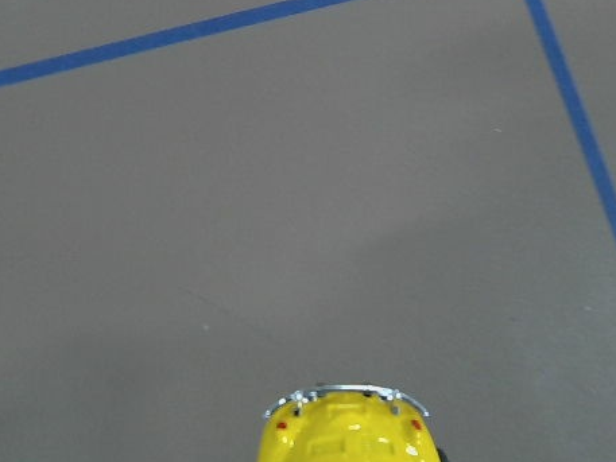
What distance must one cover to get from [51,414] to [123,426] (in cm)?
3.9

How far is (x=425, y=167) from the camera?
36.4 centimetres

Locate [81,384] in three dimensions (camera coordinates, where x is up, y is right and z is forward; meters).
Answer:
(-0.083, -0.123, 0.335)

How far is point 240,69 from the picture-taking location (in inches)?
14.57

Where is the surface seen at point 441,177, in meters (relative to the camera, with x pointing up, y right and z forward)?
(0.031, 0.078, 0.363)

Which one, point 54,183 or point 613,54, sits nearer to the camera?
point 54,183

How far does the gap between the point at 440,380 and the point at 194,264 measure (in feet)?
0.494

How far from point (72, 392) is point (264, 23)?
240mm

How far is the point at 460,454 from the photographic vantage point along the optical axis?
1.098 ft

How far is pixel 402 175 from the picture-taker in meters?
0.363

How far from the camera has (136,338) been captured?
0.341 metres

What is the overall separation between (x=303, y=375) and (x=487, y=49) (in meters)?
0.222

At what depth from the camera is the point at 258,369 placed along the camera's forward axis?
340 mm

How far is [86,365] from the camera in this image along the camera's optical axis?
337mm

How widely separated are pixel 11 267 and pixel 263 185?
0.488 ft

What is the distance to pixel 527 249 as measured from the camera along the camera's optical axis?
14.05 inches

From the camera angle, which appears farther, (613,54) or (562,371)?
(613,54)

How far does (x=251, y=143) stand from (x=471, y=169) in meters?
0.129

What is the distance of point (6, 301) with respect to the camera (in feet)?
1.121

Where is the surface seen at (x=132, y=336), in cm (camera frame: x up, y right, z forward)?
(-5.8, -9.7, 34.1)
